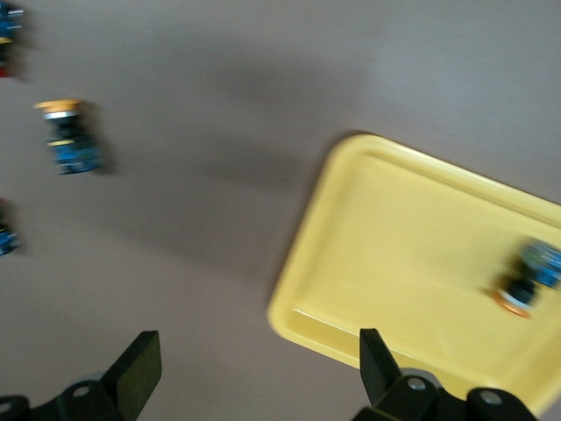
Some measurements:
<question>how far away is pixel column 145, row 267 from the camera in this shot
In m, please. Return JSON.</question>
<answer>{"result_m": 0.45}</answer>
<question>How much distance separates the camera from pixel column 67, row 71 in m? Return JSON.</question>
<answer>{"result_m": 0.38}</answer>
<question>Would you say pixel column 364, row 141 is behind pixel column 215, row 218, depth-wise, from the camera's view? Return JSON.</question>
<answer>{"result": false}</answer>
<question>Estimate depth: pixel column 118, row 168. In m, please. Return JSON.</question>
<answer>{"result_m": 0.41}</answer>
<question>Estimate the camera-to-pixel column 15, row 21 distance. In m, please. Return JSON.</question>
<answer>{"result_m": 0.36}</answer>
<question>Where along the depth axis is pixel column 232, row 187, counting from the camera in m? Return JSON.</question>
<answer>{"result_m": 0.39}</answer>
